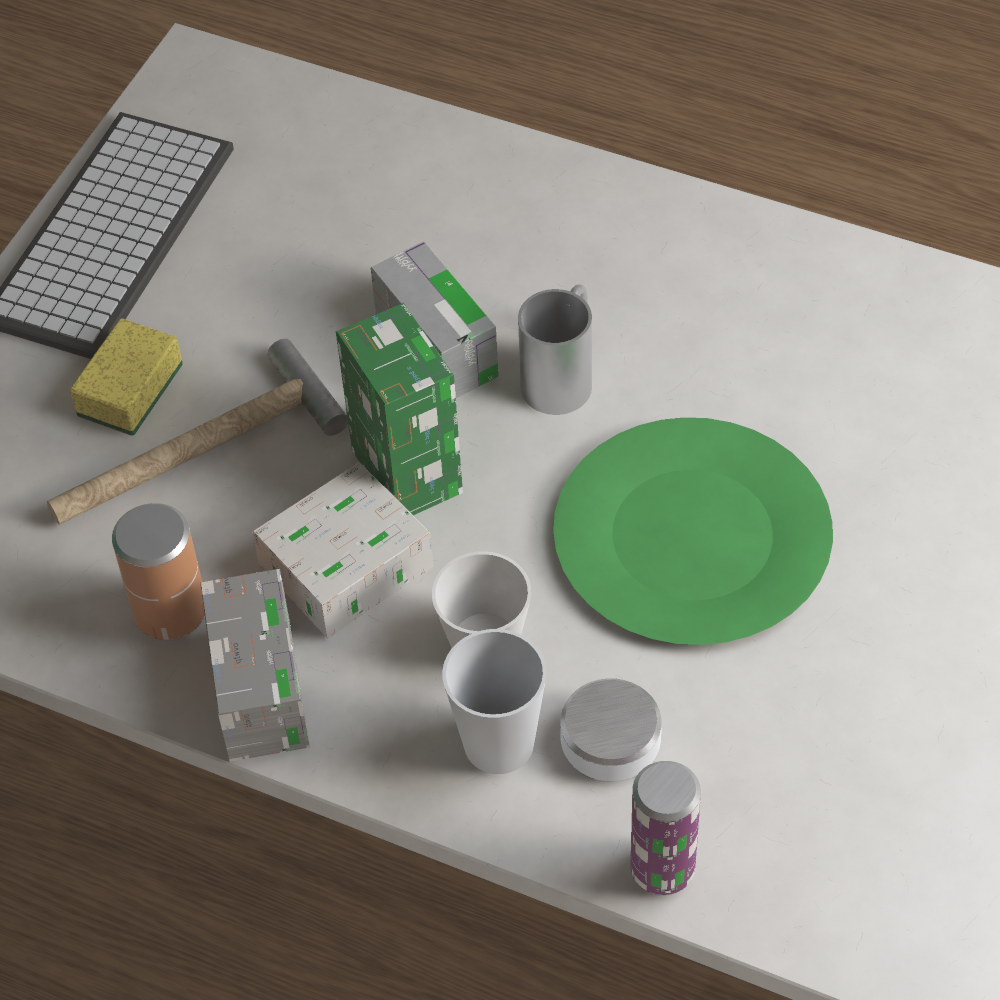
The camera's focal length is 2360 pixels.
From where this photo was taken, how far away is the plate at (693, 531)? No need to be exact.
Approx. 2.1 m
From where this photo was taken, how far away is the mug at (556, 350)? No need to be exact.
Approx. 2.1 m
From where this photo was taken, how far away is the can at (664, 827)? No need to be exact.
Approx. 1.8 m
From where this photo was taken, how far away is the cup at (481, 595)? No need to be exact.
Approx. 2.1 m
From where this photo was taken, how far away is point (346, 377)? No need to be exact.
Approx. 2.1 m
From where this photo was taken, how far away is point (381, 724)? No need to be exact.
Approx. 2.0 m
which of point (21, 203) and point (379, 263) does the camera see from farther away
Point (21, 203)
